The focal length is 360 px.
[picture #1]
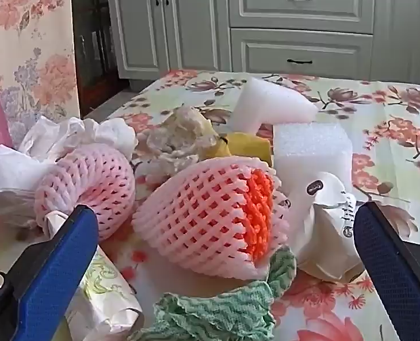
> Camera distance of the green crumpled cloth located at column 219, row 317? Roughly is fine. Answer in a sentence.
The depth of the green crumpled cloth located at column 219, row 317 is 188 mm.
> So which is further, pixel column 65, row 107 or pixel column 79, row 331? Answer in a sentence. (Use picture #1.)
Of pixel column 65, row 107 and pixel column 79, row 331, the more distant from the viewpoint is pixel column 65, row 107.
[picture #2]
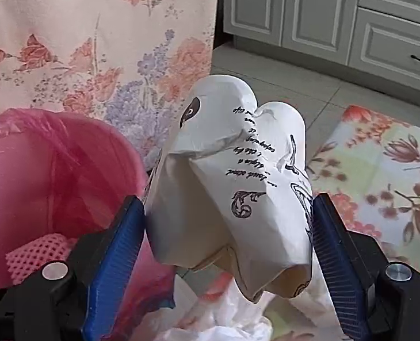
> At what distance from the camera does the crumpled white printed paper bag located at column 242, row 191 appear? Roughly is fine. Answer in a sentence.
From where the picture was taken, the crumpled white printed paper bag located at column 242, row 191 is about 100 mm away.
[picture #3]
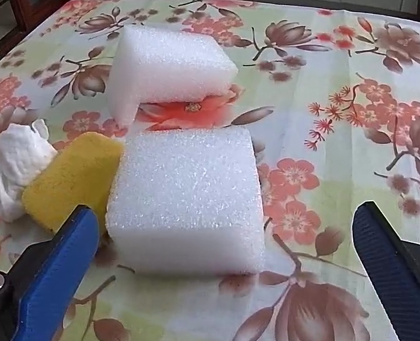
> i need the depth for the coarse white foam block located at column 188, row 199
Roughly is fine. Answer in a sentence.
The scene depth at the coarse white foam block located at column 188, row 199 is 154 mm.
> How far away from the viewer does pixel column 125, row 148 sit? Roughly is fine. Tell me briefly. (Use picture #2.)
The scene depth at pixel column 125, row 148 is 313 mm.
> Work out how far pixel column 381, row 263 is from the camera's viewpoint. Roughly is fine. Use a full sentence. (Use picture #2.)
The camera's distance to pixel column 381, row 263 comes out to 77 mm.
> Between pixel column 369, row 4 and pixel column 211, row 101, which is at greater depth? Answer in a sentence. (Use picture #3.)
When pixel column 369, row 4 and pixel column 211, row 101 are compared by camera distance, the farther is pixel column 369, row 4.
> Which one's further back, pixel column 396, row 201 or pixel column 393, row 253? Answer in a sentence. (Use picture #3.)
Of pixel column 396, row 201 and pixel column 393, row 253, the camera is farther from pixel column 396, row 201.
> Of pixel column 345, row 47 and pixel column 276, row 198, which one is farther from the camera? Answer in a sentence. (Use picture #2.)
Of pixel column 276, row 198 and pixel column 345, row 47, the one sitting further away is pixel column 345, row 47.
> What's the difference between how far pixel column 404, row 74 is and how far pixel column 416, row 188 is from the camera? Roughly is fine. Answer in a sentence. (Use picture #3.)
The depth of pixel column 404, row 74 minus the depth of pixel column 416, row 188 comes out to 72 mm.
